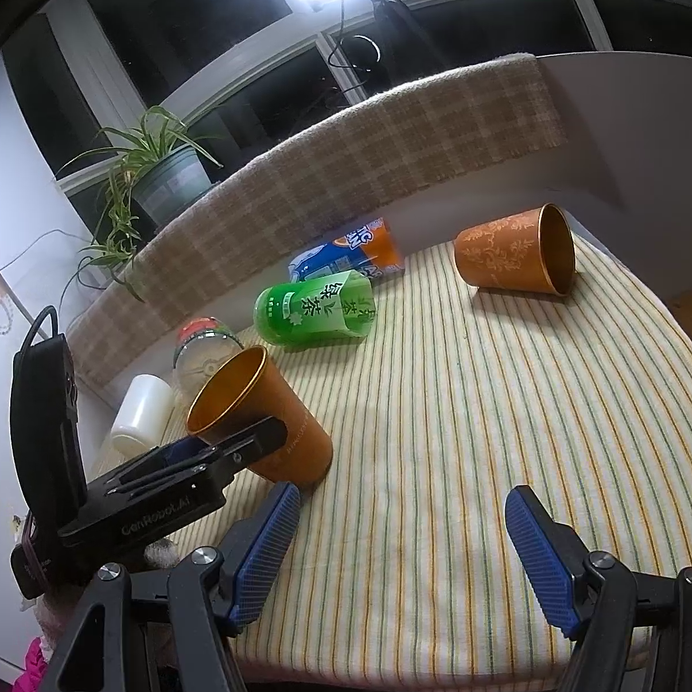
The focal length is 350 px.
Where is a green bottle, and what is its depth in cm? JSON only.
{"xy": [330, 307], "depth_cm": 30.2}
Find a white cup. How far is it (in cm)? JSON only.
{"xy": [142, 419], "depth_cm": 35.7}
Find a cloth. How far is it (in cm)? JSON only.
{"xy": [423, 134], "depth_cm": 32.7}
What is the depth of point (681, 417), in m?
0.152
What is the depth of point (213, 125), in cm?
83.7
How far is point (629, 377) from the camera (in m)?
0.185
